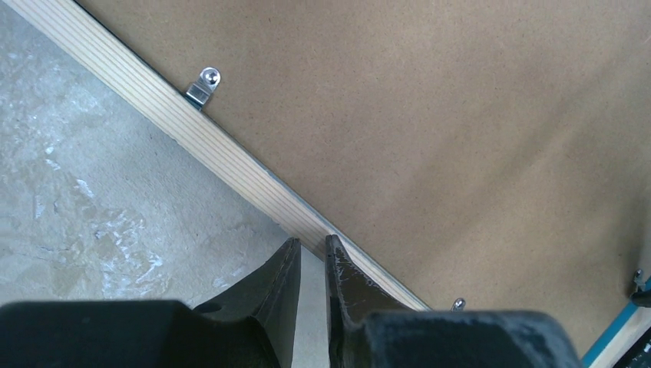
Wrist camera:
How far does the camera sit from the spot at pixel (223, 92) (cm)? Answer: The depth is 13.8 cm.
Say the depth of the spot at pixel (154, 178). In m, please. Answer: About 0.143 m.
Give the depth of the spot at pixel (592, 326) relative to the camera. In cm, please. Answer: I'd estimate 22.6 cm.
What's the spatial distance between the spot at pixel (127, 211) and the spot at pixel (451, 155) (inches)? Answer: It comes to 6.2 in.
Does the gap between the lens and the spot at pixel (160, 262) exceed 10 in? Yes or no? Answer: No
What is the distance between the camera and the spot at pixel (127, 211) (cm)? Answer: 14.3 cm.
